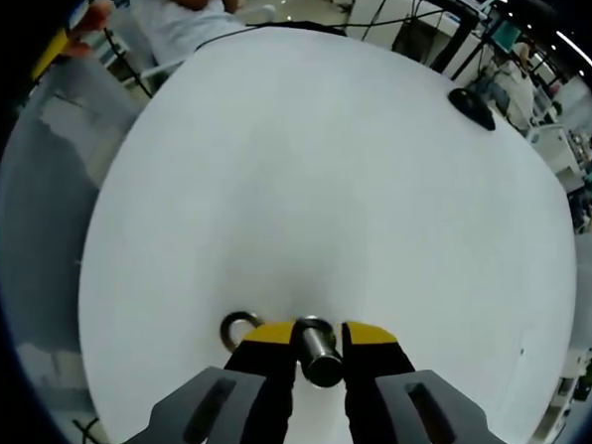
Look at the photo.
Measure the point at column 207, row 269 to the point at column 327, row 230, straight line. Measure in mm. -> 94
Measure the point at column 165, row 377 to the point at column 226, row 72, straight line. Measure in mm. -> 328
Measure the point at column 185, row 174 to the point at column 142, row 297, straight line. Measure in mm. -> 110
